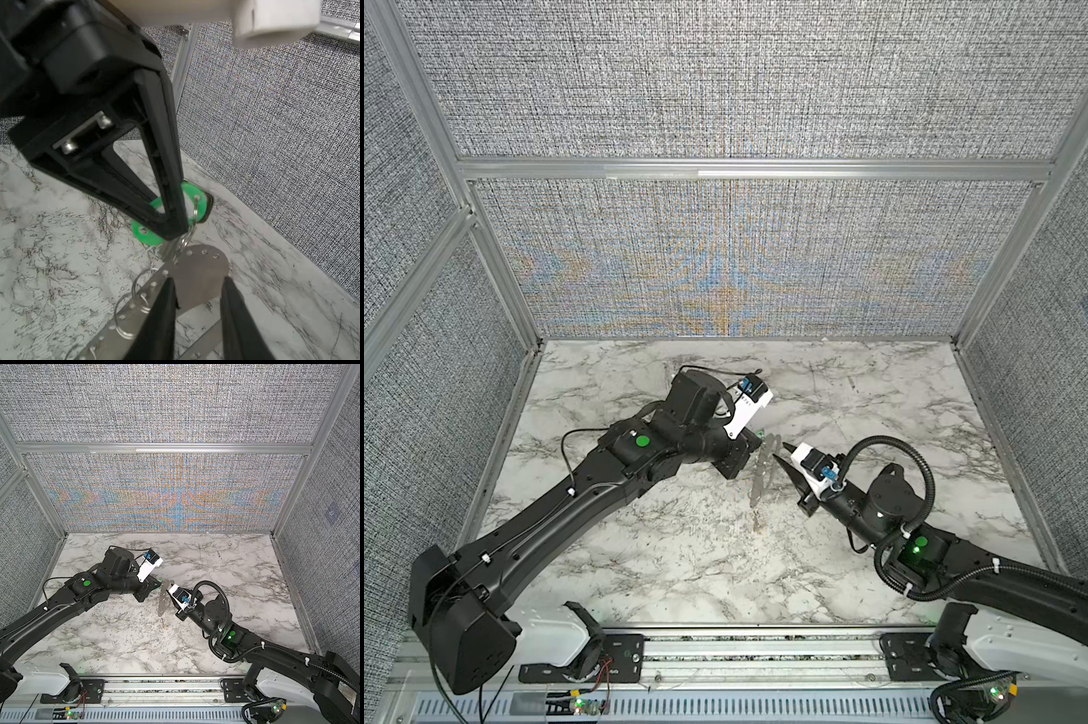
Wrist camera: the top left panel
What's the lateral misalignment of the green-tagged key at (191, 195) relative to the jaws?
left 0.3 centimetres
Robot self-check: advance 1.9 centimetres in gripper direction; still short of the green-tagged key at (191, 195)?
A: No
B: Yes
B
